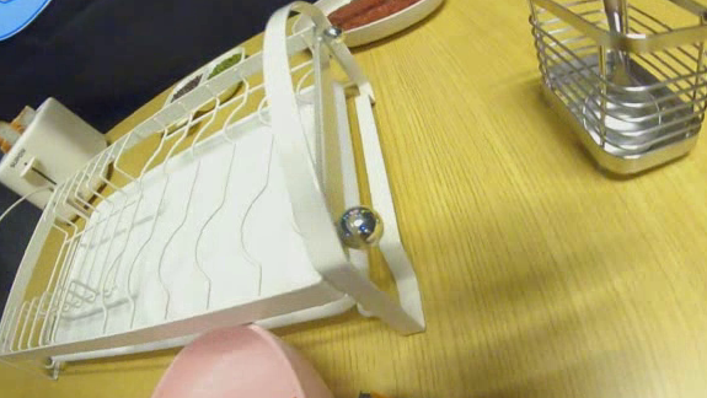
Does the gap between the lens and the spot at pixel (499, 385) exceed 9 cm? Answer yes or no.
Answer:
yes
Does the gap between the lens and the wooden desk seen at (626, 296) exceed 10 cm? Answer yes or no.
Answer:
yes
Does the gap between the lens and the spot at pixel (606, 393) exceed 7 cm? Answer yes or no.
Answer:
yes
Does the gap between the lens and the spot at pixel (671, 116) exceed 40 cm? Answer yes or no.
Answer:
no
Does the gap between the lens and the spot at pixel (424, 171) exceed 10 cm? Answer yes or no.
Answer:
yes
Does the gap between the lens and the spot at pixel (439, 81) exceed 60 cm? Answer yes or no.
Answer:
no
